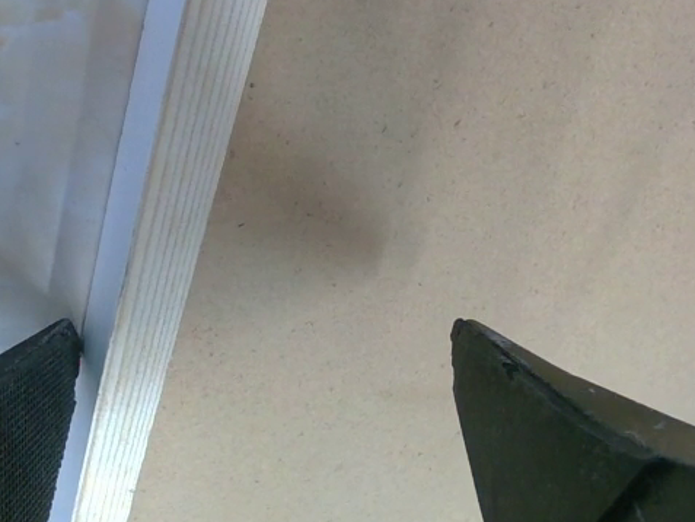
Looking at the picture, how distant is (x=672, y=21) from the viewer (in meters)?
0.183

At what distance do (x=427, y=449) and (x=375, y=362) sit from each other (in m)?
0.055

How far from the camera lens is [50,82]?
4.51 inches

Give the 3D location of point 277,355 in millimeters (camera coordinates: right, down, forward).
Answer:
(-20, 26, 171)

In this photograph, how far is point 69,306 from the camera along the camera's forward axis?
0.461 feet

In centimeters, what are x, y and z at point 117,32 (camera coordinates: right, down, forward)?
(-4.5, -4.4, 11.6)

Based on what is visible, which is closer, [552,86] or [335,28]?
[335,28]

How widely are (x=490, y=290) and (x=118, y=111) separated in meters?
0.125

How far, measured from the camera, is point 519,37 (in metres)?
0.160

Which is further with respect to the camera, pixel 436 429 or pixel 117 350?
pixel 436 429

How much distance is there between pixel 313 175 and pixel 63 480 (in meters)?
0.102

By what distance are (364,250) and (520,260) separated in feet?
0.193

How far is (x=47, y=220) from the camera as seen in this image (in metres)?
0.128

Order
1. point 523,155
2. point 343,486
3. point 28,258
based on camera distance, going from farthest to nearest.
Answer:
point 343,486 > point 523,155 > point 28,258

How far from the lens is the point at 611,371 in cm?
26.2

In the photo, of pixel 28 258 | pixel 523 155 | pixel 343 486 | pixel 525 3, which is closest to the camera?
pixel 28 258

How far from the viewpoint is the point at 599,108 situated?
186 millimetres

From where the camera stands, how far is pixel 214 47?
12.1 cm

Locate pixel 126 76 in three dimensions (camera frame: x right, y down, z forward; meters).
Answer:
(-0.045, -0.037, 0.121)

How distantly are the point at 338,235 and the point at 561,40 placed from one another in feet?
0.247

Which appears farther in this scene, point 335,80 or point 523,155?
point 523,155

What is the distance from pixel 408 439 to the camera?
21.9cm

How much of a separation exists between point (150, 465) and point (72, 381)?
48 mm
